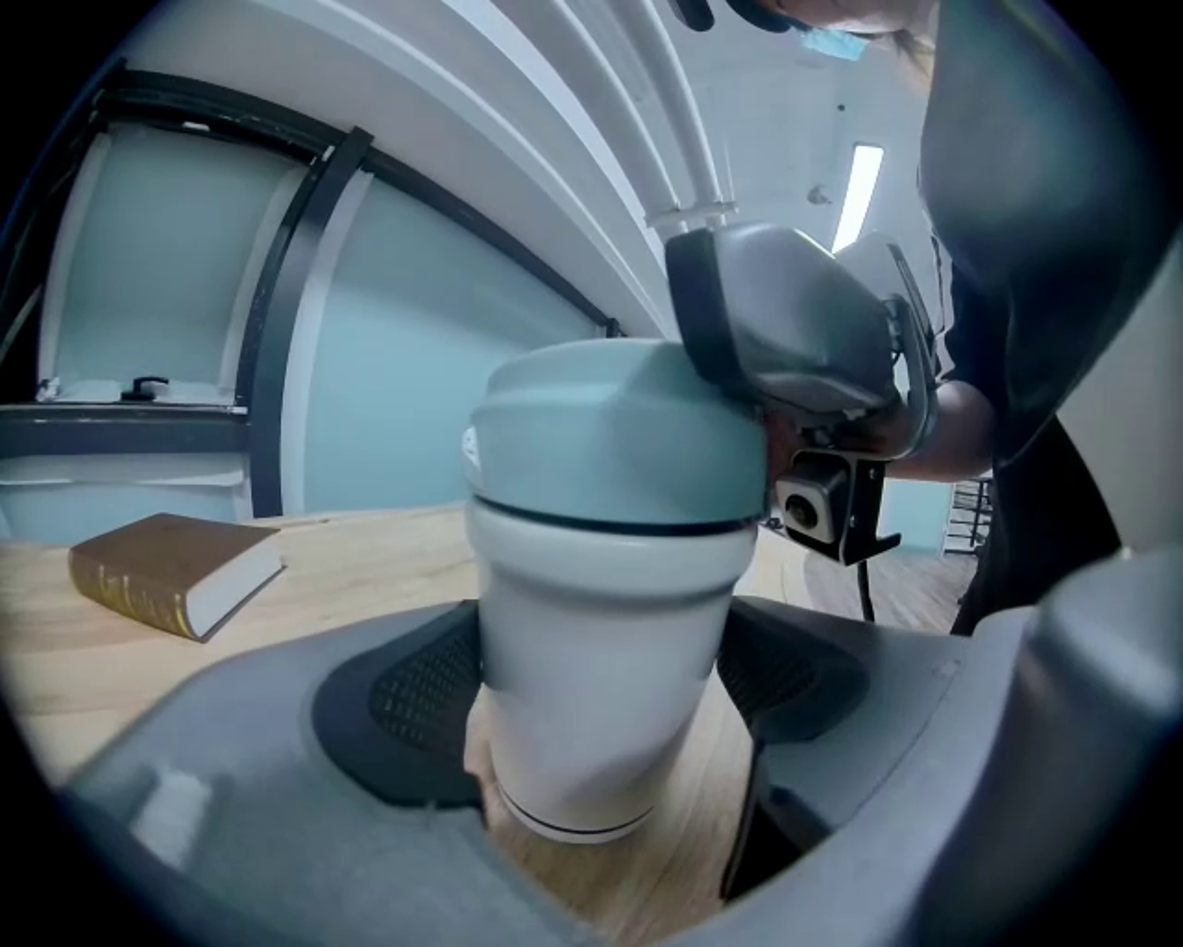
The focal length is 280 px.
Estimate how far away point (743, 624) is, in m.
0.067
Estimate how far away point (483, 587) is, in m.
0.068
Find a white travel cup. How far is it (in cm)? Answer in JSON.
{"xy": [614, 553], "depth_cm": 4.8}
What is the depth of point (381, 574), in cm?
26.2
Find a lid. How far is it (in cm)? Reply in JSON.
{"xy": [605, 430], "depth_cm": 4.7}
